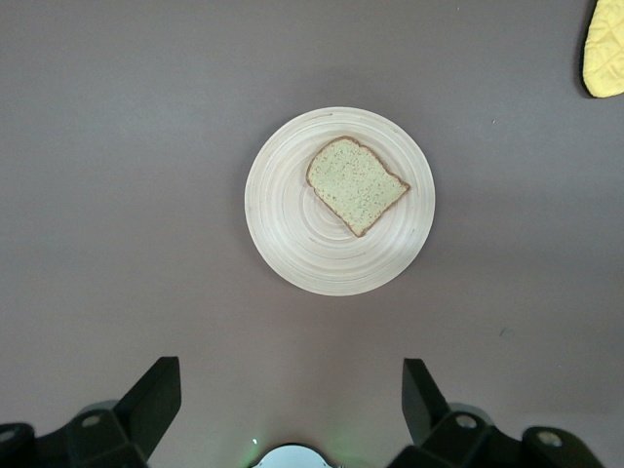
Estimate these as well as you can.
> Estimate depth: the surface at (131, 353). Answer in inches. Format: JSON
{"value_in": 27.5}
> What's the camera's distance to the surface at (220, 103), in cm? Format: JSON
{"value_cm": 60.3}
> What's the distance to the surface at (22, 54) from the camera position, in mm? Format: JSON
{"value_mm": 581}
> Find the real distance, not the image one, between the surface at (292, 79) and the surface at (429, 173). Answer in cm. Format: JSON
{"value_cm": 26.1}
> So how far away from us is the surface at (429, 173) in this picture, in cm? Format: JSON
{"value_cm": 58.8}
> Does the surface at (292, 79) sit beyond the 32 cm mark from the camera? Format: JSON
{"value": true}
